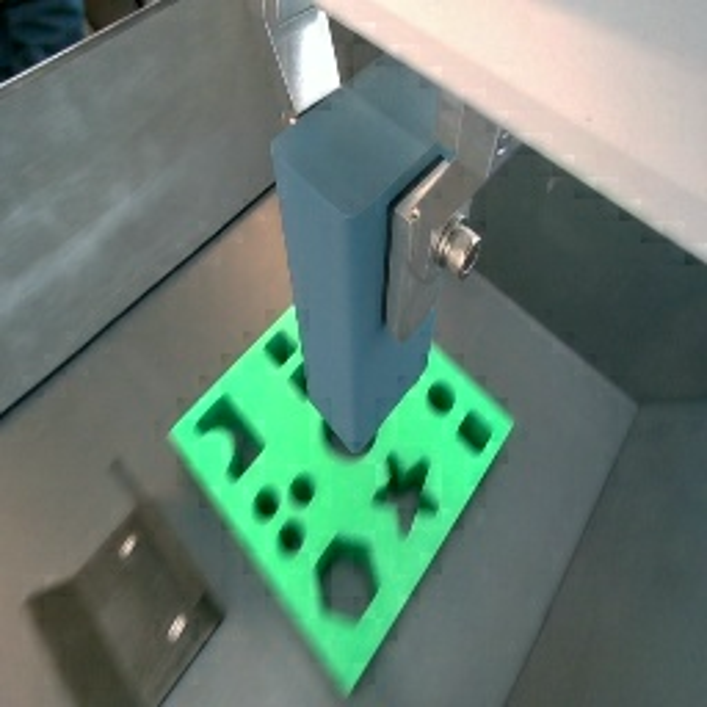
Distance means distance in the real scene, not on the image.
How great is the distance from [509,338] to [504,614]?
0.762 ft

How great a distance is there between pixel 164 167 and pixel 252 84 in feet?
0.504

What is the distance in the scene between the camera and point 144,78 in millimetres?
517

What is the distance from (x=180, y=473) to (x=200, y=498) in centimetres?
3.0

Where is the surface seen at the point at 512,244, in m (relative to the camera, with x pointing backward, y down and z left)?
(-0.506, -0.097, -0.197)

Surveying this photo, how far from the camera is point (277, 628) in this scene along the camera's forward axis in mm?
376

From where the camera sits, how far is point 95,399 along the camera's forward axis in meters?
0.467

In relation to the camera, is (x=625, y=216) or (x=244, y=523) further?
(x=625, y=216)

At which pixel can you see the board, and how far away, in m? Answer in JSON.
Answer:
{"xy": [249, 443], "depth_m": 0.428}

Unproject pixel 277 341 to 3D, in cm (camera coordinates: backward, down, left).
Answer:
(-45.2, -1.0, 7.1)

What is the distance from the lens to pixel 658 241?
404 mm

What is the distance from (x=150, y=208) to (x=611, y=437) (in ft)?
1.846

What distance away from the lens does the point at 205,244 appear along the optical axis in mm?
564

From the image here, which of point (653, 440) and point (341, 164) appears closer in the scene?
point (341, 164)

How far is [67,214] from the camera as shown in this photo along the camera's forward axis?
0.479 meters

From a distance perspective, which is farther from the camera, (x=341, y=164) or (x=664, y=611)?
(x=664, y=611)

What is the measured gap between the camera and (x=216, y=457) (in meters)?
0.388

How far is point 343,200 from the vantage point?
0.110 meters
